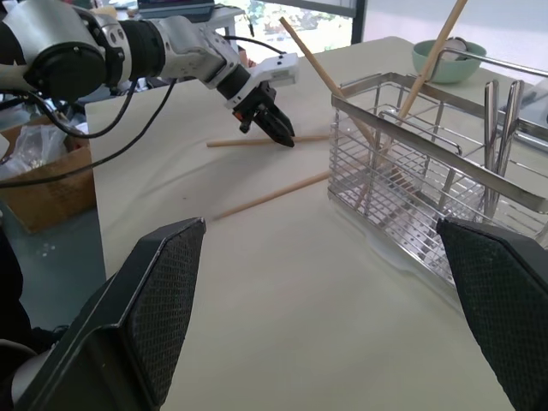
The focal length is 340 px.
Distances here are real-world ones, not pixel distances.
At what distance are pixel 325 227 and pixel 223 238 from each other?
0.116m

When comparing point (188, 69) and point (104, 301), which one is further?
point (188, 69)

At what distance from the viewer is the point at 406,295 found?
0.311 meters

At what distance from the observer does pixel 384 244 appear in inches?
13.93

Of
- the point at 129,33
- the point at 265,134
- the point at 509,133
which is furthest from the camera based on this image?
the point at 265,134

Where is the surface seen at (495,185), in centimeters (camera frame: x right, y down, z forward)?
(14.2, -1.3, 21.0)

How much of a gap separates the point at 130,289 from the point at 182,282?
0.068 feet

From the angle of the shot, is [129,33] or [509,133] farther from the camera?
[129,33]

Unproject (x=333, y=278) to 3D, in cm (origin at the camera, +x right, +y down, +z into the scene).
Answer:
(6.3, 7.2, 33.1)

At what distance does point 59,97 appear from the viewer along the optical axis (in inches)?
12.10

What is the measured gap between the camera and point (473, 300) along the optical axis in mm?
83

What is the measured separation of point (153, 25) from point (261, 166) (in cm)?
21.3

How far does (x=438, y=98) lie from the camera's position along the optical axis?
0.980 ft

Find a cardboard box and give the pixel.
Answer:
[53, 202]

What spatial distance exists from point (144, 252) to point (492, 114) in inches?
10.66

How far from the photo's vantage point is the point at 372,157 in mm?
314

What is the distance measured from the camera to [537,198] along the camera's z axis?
0.190 metres

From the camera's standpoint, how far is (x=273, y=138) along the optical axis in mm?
509
